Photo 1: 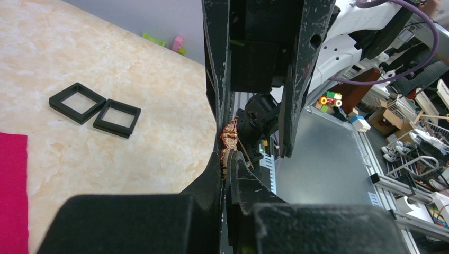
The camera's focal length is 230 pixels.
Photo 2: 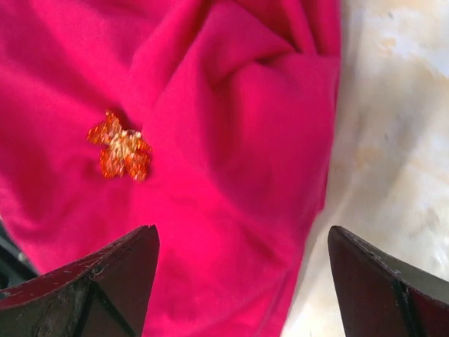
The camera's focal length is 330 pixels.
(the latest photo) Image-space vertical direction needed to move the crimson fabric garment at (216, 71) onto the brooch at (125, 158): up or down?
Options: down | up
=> down
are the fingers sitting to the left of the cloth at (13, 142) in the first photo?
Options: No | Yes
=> No
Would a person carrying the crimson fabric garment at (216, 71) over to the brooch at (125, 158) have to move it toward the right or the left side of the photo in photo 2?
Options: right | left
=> left
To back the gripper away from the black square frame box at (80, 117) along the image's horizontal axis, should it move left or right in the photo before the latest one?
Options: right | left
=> right
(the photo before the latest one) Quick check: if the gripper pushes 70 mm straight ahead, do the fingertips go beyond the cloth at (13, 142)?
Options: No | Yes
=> No
